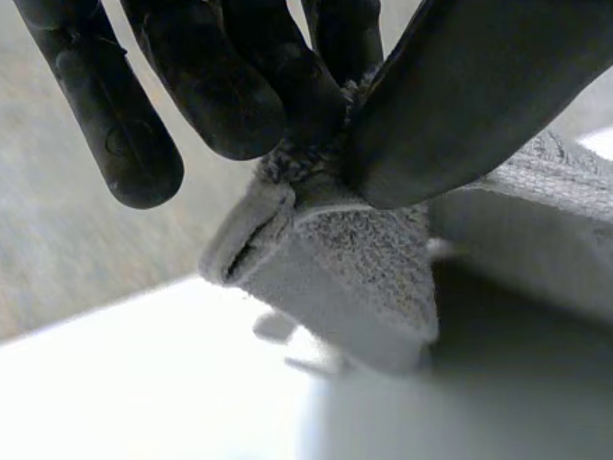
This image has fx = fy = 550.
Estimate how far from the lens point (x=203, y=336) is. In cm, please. The depth is 44.7cm.
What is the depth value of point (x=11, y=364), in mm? It's roughly 496mm from the lens.
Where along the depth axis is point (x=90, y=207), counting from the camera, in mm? It's roughly 546mm from the lens.
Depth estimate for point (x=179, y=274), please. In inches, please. I'd estimate 23.2in.
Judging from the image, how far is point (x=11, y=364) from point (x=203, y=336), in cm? Looks like 19.1cm.
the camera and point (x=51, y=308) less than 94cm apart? Yep
